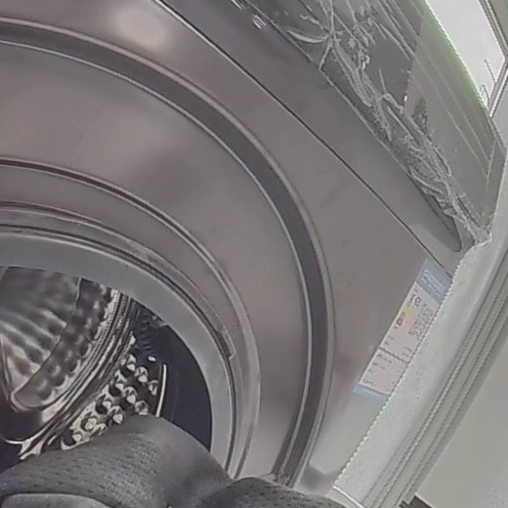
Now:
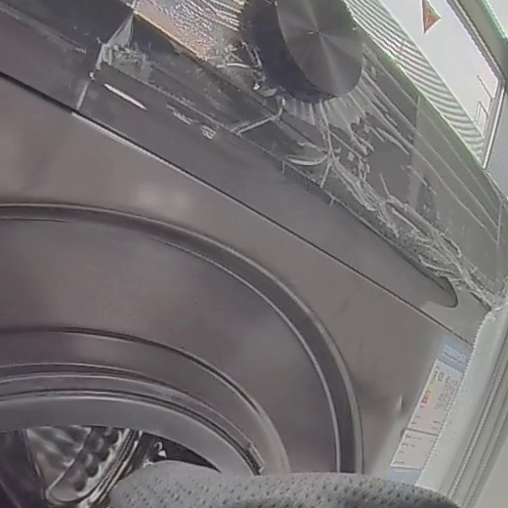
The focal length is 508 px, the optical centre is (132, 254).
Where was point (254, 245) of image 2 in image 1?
[247, 113]
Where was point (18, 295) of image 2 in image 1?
[4, 122]
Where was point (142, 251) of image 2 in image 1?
[134, 98]
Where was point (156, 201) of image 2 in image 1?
[154, 46]
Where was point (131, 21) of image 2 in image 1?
out of view
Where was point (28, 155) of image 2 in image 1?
out of view
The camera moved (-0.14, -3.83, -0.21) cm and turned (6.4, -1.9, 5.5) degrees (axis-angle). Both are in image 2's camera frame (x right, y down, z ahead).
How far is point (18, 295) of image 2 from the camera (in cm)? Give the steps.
Match in image 1: (4, 122)
Lens distortion: small
Corrected for the turn = (4, 122) rotated by (-6.4, 1.9, -5.5) degrees = (15, 193)
Disparity in y = 193 - 295 = -102 px
Pixels from centre = 193 - 254 = -61 px
Depth = (focal length * move down - pixels from centre * move ahead) / disparity = (508 * (-3.83) - (-61) * (-0.21)) / (-102) = (-1945.64 - 12.81) / (-102) = -1958.45 / (-102) = 19.2 cm
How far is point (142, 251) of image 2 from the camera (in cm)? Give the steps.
Match in image 1: (134, 98)
Lens distortion: small
Corrected for the turn = (134, 98) rotated by (-6.4, 1.9, -5.5) degrees = (139, 158)
Disparity in y = 158 - 251 = -93 px
Pixels from centre = 158 - 254 = -96 px
Depth = (focal length * move down - pixels from centre * move ahead) / disparity = (508 * (-3.83) - (-96) * (-0.21)) / (-93) = (-1945.64 - 20.16) / (-93) = -1965.8 / (-93) = 21.1 cm
